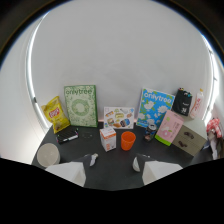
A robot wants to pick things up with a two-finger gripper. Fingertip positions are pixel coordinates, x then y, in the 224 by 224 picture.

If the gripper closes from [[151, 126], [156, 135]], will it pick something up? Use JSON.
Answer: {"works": true}

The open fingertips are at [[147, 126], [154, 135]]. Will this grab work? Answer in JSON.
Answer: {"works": true}

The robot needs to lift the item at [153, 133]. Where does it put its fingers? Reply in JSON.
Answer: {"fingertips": [[144, 128], [156, 133]]}

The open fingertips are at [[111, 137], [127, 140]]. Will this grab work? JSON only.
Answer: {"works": false, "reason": "blocked"}

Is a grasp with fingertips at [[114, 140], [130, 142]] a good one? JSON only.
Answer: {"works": false, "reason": "blocked"}

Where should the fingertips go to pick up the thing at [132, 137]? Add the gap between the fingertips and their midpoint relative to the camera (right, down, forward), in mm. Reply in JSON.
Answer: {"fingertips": [[119, 138], [136, 141]], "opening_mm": 90, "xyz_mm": [82, 144, 434]}

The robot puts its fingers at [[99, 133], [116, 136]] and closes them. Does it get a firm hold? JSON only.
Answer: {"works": true}

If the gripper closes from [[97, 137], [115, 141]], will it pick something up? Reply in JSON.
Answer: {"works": false, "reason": "slips"}

